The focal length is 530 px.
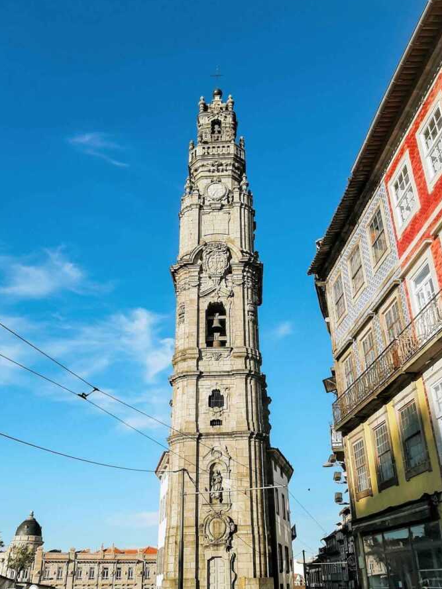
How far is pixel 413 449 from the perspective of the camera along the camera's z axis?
13.1 m

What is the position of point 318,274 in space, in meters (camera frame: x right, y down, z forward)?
(3.98, -0.81, 21.50)

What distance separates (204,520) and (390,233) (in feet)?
83.2

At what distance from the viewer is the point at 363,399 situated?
1540 centimetres

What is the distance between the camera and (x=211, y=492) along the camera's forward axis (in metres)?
34.2

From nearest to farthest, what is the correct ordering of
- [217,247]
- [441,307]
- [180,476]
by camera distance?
[441,307], [180,476], [217,247]

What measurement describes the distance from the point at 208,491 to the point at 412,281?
2508cm

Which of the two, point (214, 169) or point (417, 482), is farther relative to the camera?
point (214, 169)

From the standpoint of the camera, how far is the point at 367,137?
15.2 meters

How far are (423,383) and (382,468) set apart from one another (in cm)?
352

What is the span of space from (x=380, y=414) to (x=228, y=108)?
45.5 m

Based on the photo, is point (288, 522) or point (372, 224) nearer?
point (372, 224)

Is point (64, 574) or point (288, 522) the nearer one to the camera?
point (288, 522)

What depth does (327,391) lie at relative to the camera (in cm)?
3070

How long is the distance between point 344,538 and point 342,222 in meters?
60.6

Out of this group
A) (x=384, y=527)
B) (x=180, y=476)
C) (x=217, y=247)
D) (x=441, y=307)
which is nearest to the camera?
(x=441, y=307)

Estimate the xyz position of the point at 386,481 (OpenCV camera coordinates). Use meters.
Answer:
(4.55, 5.15, 14.37)

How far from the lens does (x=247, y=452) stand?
35454mm

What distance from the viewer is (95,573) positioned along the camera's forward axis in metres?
73.7

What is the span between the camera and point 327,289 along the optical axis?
20859mm

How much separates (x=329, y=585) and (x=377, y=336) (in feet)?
231

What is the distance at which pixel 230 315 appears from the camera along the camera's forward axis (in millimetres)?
40721

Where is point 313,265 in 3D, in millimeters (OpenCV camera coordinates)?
(3740, -1174, 21227)
